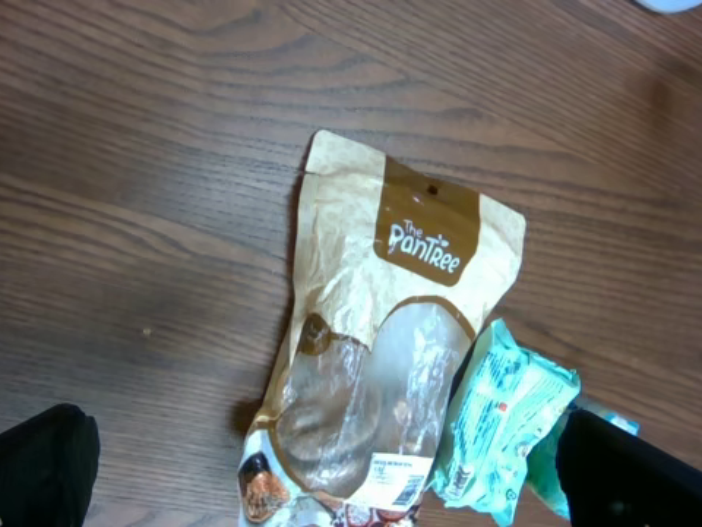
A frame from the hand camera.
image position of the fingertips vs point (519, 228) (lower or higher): lower
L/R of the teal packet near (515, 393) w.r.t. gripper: right
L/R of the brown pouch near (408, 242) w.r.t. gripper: right
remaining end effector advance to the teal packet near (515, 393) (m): 0.160
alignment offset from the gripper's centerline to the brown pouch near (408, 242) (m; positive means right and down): 0.049, 0.033
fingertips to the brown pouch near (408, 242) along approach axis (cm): 17.1
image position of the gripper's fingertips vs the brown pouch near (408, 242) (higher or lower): lower
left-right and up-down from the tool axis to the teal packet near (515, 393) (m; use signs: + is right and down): 0.122, 0.131
